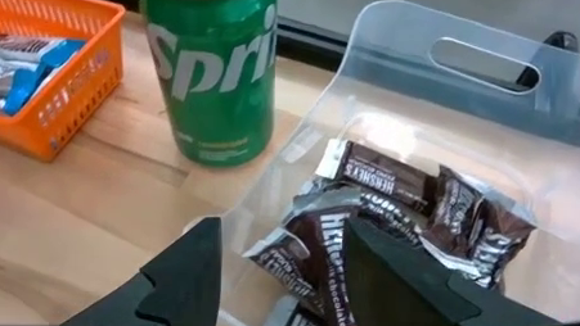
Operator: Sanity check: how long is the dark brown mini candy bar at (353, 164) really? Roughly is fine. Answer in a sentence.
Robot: The object referred to as the dark brown mini candy bar at (353, 164) is roughly 7 cm long.
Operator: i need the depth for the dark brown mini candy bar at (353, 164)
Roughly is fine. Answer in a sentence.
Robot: The distance between the camera and the dark brown mini candy bar at (353, 164) comes out to 24 cm.
